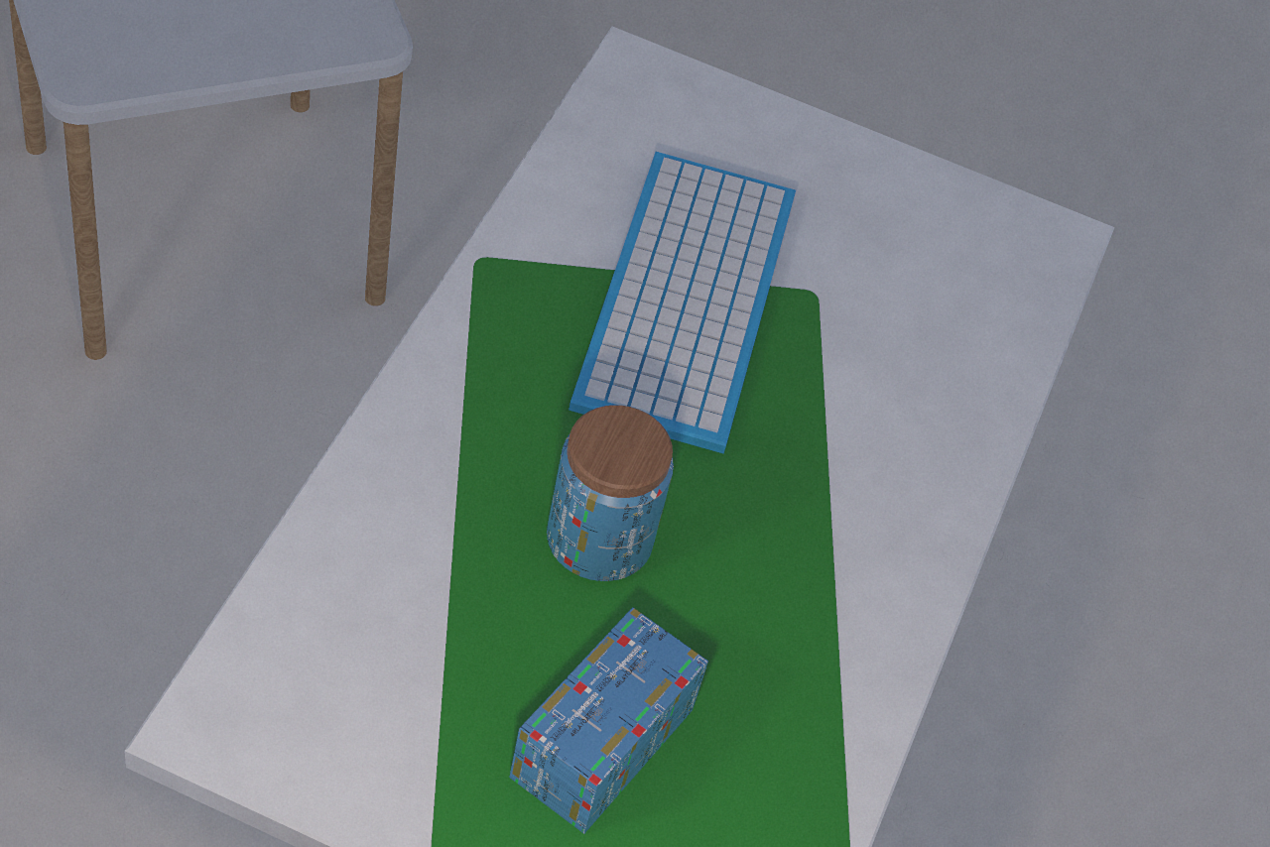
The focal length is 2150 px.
Prompt: What's the grasp width for the jar at [609, 493] in m? Reply in plain English.
Response: It's about 0.08 m across.

Prompt: Give me the direct distance from the jar at [609, 493] to the keyboard at [687, 300]. Measure in m. Reply in plain English.
Response: 0.31 m or so.

Prompt: which one closer to camera, the keyboard at [687, 300] or the jar at [609, 493]? Reply in plain English.
Response: The jar is closest.

Prompt: What's the span of the box at [607, 719] along its longest direction in m? Reply in plain English.
Response: Maybe 0.15 m.

Prompt: the depth at the box at [607, 719] in m? Reply in plain English.
Response: Maybe 1.49 m.

Prompt: Sanity check: how long is the jar at [609, 493] really in m? Reply in plain English.
Response: 0.14 m, roughly.

